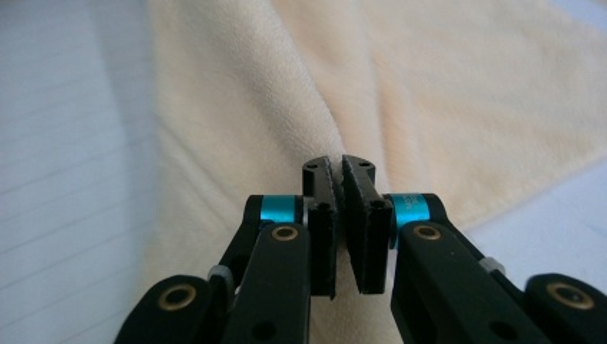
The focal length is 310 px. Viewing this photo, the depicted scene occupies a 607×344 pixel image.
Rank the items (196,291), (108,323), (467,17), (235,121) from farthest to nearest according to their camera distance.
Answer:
(467,17)
(235,121)
(108,323)
(196,291)

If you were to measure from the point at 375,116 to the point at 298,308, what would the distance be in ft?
0.547

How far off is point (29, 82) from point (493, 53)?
347mm

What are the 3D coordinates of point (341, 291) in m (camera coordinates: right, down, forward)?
(0.012, 0.037, 0.096)

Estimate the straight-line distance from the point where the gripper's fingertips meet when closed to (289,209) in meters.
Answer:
0.030

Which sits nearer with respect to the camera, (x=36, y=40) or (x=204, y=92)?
(x=204, y=92)

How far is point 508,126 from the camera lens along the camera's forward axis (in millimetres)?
201

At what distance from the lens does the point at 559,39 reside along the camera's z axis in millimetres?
249

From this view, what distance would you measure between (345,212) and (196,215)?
0.098 m

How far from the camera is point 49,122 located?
205 millimetres

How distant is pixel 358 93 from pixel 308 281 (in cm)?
16.0

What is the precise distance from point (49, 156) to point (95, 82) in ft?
0.215

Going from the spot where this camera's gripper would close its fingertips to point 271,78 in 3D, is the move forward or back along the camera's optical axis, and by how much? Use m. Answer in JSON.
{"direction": "forward", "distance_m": 0.047}

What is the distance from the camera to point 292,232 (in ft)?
0.238

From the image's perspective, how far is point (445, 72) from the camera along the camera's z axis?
0.747ft

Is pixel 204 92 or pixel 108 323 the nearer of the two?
pixel 108 323

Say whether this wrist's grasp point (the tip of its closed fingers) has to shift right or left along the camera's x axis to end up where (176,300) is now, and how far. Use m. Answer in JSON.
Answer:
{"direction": "left", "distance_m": 0.032}

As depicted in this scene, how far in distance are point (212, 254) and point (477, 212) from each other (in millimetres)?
143

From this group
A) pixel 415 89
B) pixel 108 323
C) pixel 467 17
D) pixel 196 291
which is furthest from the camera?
pixel 467 17

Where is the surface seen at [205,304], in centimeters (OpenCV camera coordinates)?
(-1.7, 2.3, 5.4)

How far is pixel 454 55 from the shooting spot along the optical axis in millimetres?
238

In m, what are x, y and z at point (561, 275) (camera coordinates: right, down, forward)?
(0.048, 0.019, 0.058)

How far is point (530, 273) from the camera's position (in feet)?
0.505

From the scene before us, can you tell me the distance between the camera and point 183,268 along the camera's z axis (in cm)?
15.4

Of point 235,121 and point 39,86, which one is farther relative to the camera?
point 39,86

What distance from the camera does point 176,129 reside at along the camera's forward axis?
19.6cm

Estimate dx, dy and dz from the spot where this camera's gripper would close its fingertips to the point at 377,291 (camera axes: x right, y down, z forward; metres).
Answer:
(0.011, 0.026, -0.029)
